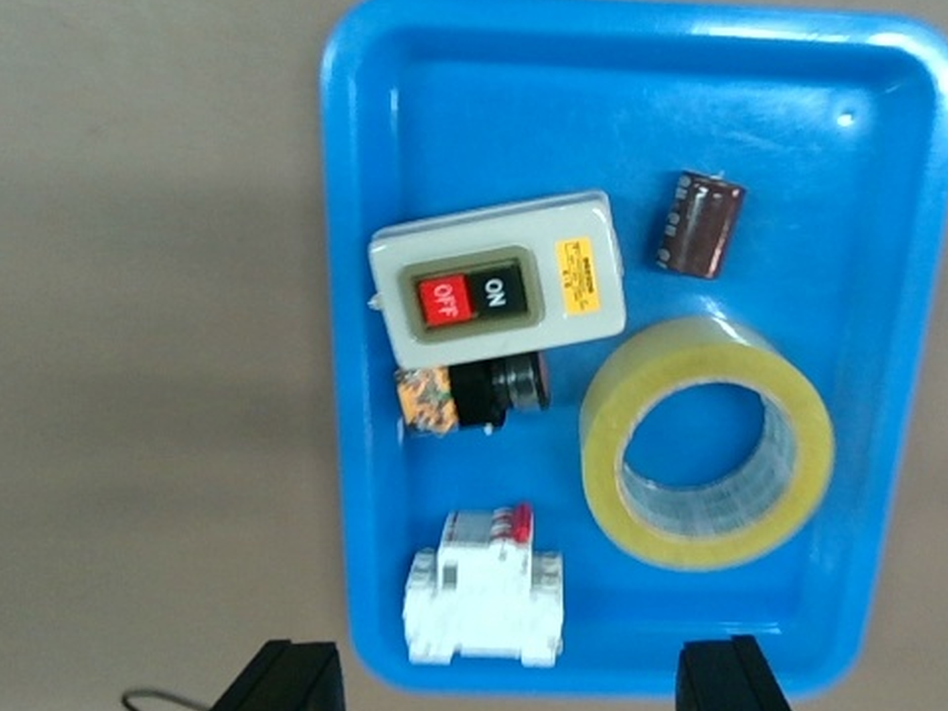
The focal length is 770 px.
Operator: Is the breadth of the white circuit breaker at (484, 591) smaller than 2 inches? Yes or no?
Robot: No
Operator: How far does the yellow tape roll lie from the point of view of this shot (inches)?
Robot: 14.2 inches
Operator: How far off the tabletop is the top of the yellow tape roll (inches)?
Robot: 1.9 inches
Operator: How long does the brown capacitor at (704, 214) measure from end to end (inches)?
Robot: 1.6 inches
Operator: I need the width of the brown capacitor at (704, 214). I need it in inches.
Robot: 1.1 inches
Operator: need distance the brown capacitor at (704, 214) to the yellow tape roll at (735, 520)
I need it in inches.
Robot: 5.6 inches
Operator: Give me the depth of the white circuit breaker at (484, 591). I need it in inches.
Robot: 14.7 inches
